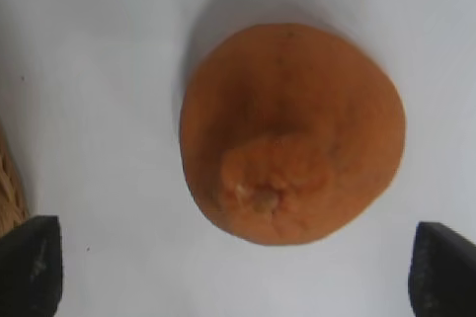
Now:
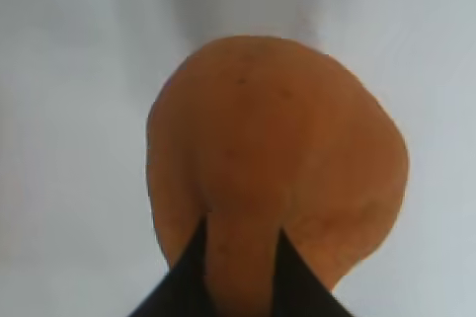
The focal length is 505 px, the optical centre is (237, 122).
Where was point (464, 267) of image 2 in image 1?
out of view
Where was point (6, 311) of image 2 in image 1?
out of view
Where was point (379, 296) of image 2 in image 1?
[396, 295]
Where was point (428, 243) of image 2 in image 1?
[473, 223]
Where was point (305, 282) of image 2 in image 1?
on the gripper
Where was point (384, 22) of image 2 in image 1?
out of view
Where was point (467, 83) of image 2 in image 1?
out of view
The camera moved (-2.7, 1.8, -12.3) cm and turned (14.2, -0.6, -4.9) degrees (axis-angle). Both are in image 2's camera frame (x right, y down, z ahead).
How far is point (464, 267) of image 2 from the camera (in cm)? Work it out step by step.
Match in image 1: out of view, so can't triangulate
Depth ~ 28.9 cm
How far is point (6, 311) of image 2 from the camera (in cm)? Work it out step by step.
Match in image 1: out of view, so can't triangulate
Depth ~ 34.6 cm
